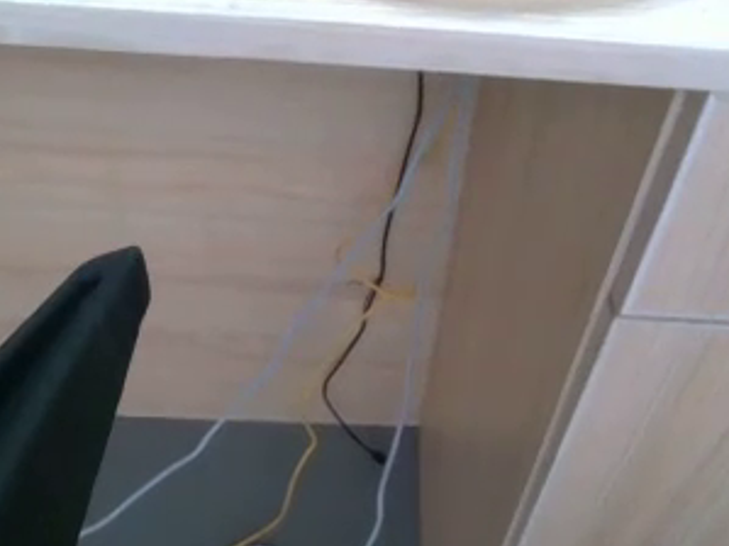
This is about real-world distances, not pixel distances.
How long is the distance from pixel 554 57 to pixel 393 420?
3.185 ft

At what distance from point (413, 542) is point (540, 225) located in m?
0.711

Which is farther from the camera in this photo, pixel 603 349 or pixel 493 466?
pixel 493 466

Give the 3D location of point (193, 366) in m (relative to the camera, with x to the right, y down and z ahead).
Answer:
(-0.251, 0.137, 1.165)

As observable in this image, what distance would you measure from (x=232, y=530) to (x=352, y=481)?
18.2cm

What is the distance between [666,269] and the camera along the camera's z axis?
392mm

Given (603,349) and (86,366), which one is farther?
(603,349)

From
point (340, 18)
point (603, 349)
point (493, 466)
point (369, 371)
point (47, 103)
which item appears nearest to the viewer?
point (340, 18)

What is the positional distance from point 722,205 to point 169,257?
30.33 inches

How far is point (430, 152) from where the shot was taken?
34.35 inches

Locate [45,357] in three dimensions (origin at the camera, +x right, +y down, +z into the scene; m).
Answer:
(-0.041, 0.011, 0.102)

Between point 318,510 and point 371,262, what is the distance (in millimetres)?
386

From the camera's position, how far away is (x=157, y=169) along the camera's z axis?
91.7 centimetres

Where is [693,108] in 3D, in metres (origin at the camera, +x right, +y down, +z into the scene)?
(0.134, -0.067, 0.325)

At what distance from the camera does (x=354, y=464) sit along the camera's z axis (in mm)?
1179

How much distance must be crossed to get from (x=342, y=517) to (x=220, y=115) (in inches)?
23.38

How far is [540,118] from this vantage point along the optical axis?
55.0cm

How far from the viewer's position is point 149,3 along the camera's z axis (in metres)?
0.298

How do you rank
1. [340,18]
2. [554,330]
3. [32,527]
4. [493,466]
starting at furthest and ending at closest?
1. [493,466]
2. [554,330]
3. [340,18]
4. [32,527]

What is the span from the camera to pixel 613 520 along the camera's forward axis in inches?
21.20

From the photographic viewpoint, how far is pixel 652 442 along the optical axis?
478 mm

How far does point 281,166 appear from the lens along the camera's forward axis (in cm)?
90.5

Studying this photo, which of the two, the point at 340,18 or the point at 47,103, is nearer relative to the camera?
the point at 340,18
